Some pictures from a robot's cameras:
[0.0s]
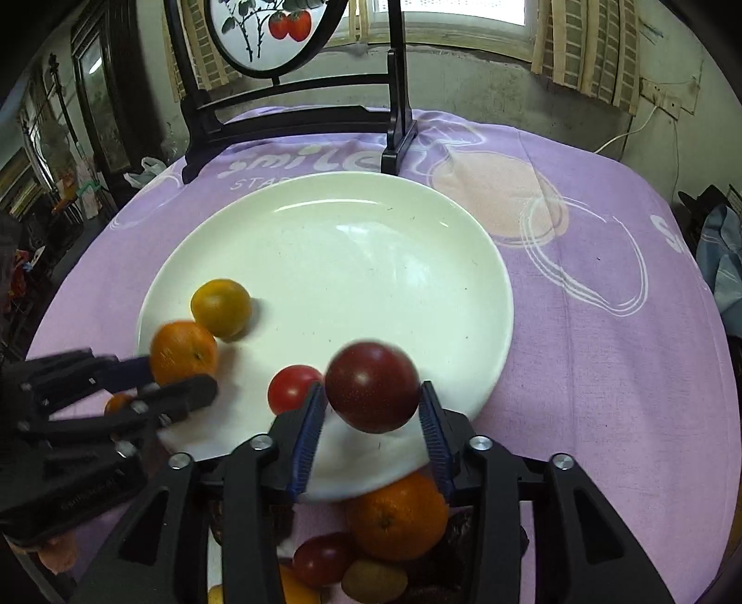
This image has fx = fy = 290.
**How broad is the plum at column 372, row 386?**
Around 4.1cm

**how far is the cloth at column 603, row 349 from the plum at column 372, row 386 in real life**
Around 16.8cm

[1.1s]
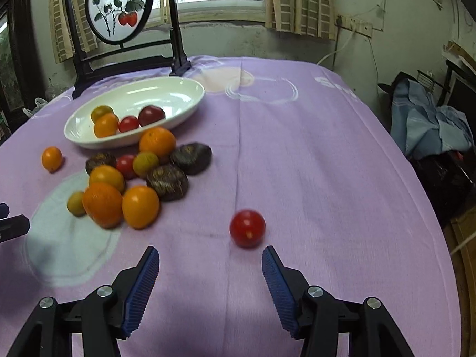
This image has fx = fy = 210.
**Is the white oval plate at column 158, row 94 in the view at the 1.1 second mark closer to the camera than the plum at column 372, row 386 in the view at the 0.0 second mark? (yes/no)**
No

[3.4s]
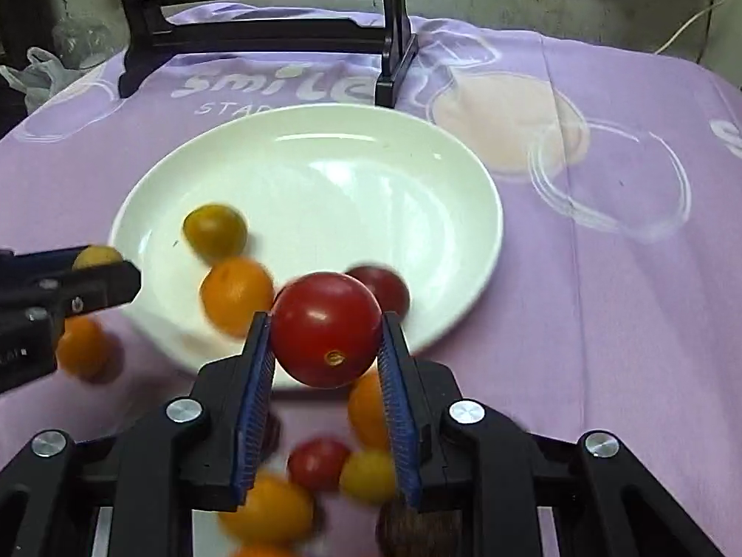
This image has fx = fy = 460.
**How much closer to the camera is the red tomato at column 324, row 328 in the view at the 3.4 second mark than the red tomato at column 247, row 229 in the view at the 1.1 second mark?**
5.3cm

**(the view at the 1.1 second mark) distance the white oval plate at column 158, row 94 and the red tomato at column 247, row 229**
Around 35.2cm

